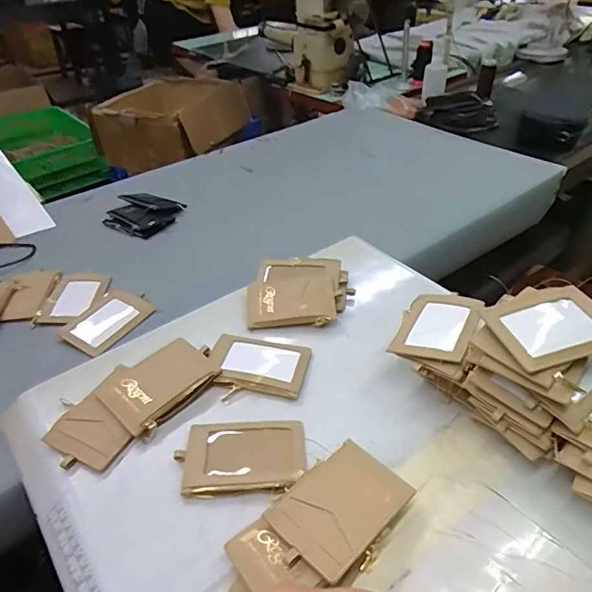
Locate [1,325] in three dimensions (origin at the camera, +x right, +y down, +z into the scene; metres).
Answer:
(-0.406, 0.041, 0.654)

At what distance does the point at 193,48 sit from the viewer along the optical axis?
6.695ft

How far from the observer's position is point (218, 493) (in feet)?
1.370

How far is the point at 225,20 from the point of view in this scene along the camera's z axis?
2499 millimetres

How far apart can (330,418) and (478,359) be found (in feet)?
0.509

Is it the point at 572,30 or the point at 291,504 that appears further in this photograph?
the point at 572,30

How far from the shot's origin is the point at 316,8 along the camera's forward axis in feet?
4.590

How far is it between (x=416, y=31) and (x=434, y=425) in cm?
145.8

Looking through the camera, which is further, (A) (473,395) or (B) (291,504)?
(A) (473,395)

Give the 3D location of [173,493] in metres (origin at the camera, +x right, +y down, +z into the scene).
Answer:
(-0.109, 0.175, 0.422)

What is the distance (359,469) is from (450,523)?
87mm

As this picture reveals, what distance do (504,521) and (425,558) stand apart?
0.256 feet

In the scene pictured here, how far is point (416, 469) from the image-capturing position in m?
0.435

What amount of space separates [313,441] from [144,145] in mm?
1506

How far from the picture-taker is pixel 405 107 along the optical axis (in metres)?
1.298

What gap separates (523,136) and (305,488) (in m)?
1.091

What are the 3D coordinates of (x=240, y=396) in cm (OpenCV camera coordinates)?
(-5.9, 10.6, 50.2)

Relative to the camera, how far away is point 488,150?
1.217 m

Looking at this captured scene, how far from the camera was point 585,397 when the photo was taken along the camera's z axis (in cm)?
40.4

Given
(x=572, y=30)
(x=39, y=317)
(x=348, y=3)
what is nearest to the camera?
(x=39, y=317)

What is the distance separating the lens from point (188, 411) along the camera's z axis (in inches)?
19.20

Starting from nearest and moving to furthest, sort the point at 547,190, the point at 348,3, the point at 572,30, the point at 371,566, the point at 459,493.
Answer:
the point at 371,566, the point at 459,493, the point at 547,190, the point at 348,3, the point at 572,30

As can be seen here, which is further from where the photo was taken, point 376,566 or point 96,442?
point 96,442
